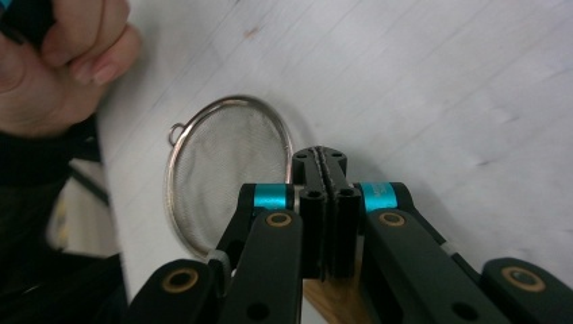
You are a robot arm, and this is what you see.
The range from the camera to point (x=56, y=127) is 201 millimeters.
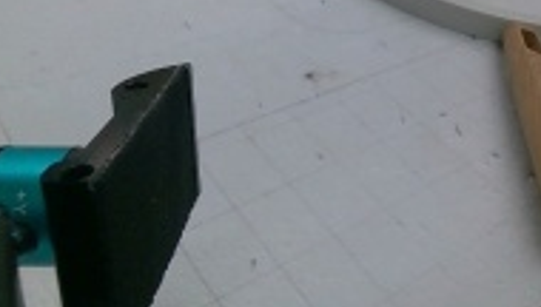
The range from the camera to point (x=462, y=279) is 178 millimeters.
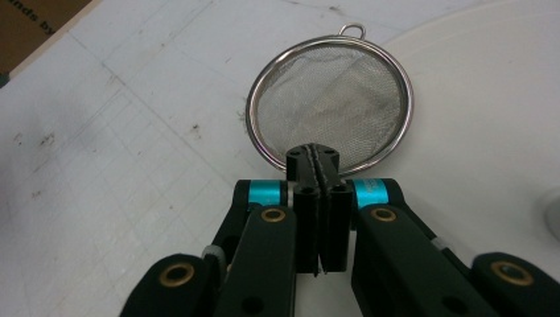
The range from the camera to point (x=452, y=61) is 123 millimeters.
